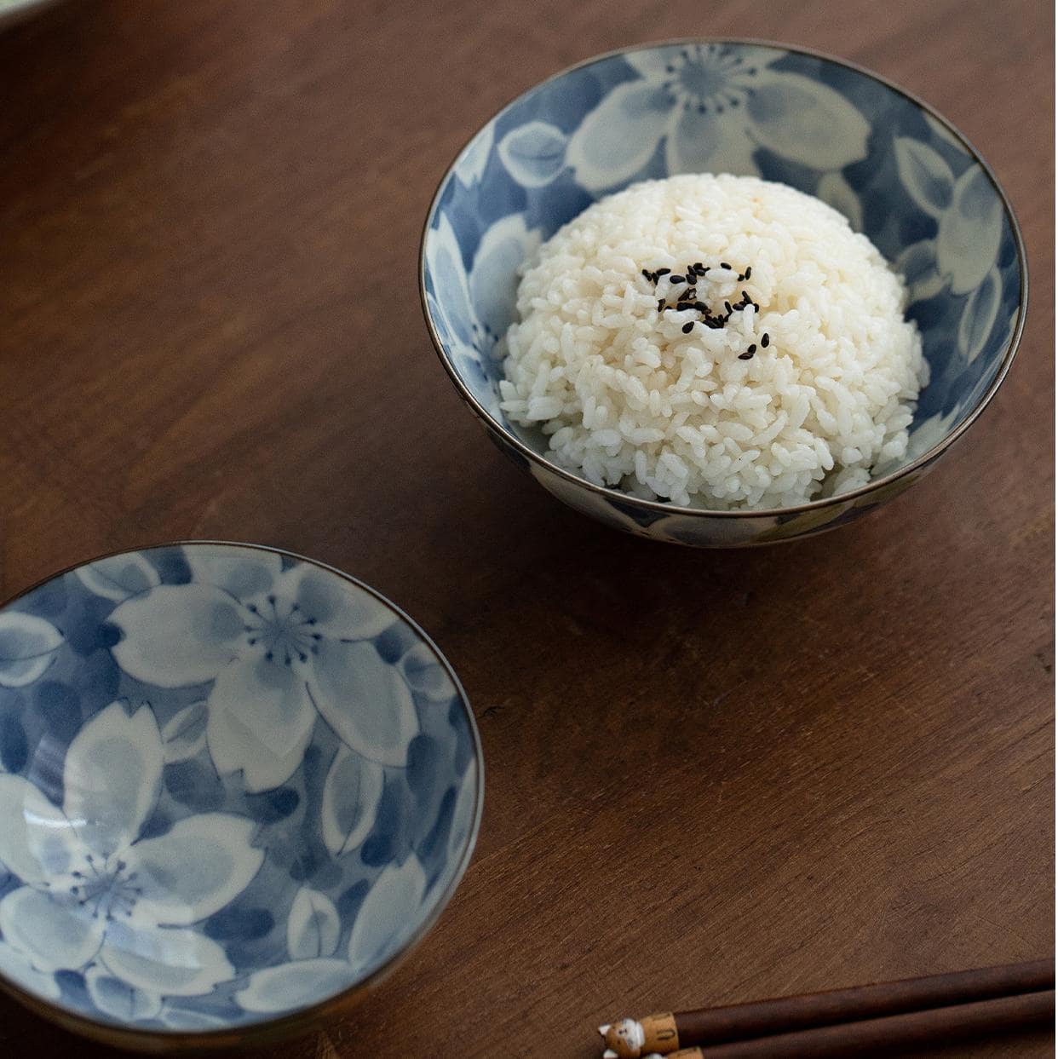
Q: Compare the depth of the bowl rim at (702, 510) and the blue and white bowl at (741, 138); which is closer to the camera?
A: bowl rim
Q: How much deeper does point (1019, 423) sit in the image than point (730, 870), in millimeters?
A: 56
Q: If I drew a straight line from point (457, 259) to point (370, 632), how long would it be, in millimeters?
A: 89
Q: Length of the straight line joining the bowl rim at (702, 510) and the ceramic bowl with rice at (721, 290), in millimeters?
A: 52
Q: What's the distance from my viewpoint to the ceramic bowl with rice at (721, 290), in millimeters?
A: 387
